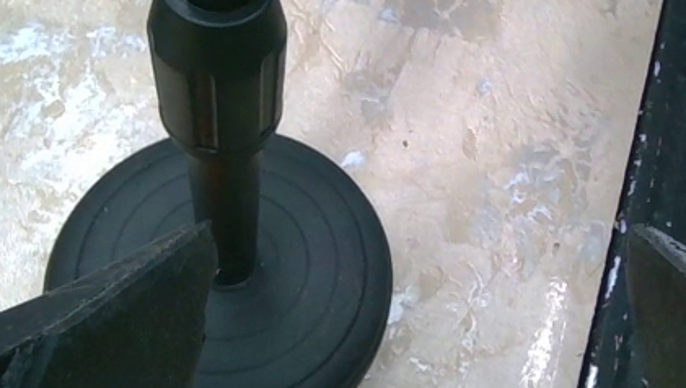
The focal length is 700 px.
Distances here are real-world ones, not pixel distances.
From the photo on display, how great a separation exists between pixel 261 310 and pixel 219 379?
0.023 meters

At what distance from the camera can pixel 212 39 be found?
0.388 feet

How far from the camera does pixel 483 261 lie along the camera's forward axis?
26.4cm

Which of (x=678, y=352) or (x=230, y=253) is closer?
(x=678, y=352)

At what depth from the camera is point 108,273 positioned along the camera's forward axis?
124 millimetres

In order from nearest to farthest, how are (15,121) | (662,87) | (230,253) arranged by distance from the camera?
(230,253)
(15,121)
(662,87)

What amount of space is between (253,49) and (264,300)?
0.401ft

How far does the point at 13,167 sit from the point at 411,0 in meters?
0.172

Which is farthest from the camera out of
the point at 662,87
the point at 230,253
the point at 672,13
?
the point at 672,13

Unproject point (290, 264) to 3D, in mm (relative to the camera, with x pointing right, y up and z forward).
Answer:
(-16, -23, 237)

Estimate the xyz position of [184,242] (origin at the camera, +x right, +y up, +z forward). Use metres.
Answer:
(-0.029, -0.009, 0.142)

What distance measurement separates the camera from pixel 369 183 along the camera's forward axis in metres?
0.273

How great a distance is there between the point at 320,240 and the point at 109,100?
9.9cm

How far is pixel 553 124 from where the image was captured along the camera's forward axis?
295mm

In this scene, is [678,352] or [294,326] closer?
[678,352]

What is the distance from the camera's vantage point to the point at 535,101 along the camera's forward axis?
0.299m

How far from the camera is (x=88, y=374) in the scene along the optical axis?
0.106 metres

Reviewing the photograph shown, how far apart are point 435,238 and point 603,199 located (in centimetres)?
7.6

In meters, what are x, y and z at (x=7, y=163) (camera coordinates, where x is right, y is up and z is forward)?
(-0.113, 0.011, 0.260)

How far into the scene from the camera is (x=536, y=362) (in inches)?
9.81

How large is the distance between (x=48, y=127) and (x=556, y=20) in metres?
0.221

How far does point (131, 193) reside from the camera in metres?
0.244

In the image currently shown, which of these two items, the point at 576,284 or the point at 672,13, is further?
the point at 672,13
